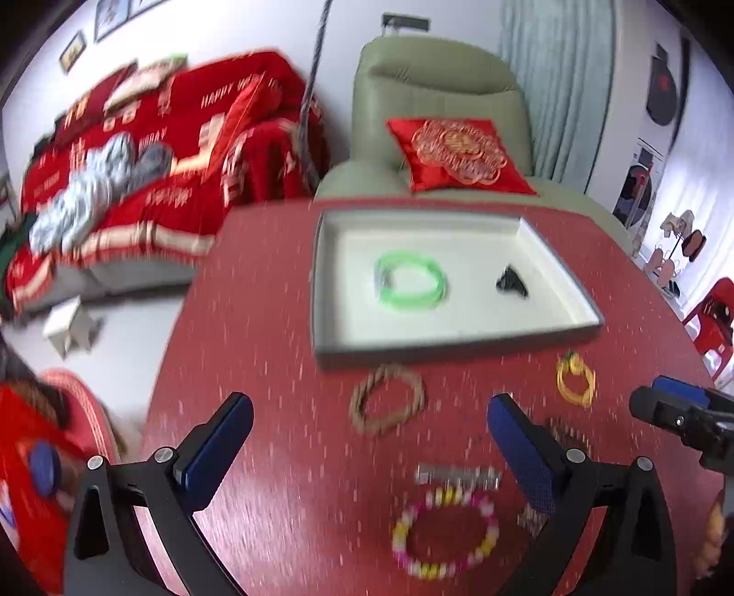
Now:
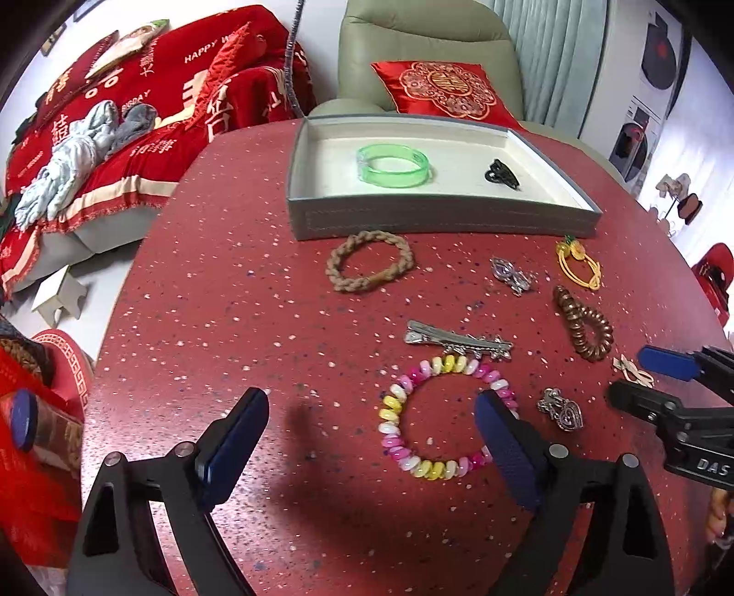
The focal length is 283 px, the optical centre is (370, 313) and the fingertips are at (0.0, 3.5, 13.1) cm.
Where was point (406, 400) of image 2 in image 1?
[412, 526]
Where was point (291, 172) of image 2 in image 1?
[313, 294]
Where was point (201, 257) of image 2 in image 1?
[229, 377]
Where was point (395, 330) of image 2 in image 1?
[407, 468]
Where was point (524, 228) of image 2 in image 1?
[527, 350]
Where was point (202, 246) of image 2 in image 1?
[229, 365]
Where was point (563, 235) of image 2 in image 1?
[565, 347]
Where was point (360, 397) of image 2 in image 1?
[377, 523]
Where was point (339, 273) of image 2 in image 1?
[360, 416]
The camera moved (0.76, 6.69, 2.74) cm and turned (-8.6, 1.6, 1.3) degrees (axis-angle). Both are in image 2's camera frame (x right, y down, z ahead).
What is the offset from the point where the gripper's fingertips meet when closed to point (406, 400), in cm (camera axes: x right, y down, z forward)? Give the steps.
Same point in image 1: (412, 526)
Lens distortion: too large to triangulate
Depth ≈ 13.2 cm
Right of the camera ≈ 1.8 cm
Down from the camera ≈ 4.2 cm
From the fingertips = (right, down, depth) − fingertips = (1.8, 4.2, 13.2) − (0.0, 3.5, 13.1) = (1.8, 0.7, 0.1) cm
Between the fingers? yes
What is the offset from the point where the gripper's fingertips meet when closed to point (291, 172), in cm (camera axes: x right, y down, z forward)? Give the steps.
Same point in image 1: (313, 294)
Lens distortion: too large to triangulate
Depth ≈ 19.6 cm
Right of the camera ≈ -6.2 cm
Down from the camera ≈ -11.1 cm
From the fingertips = (right, down, depth) − fingertips = (-6.2, -11.1, 19.6) − (0.0, 3.5, 13.1) = (-6.2, -14.6, 6.5) cm
Between the fingers? no
